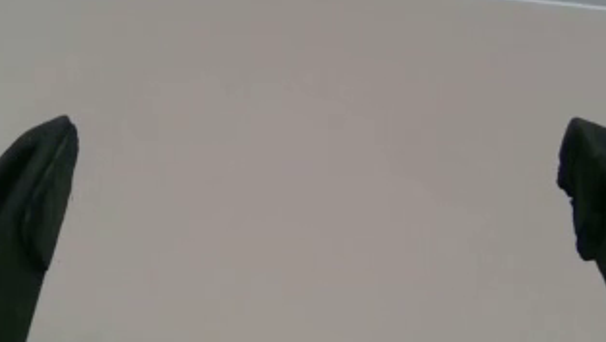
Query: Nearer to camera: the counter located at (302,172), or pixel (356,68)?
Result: counter located at (302,172)
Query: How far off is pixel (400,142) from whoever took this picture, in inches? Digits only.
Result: 18.1
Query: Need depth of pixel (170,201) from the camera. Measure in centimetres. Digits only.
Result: 39.5
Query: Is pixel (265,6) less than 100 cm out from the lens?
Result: yep
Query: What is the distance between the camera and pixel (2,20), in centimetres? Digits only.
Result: 57.0
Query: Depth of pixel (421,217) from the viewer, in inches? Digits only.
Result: 15.6
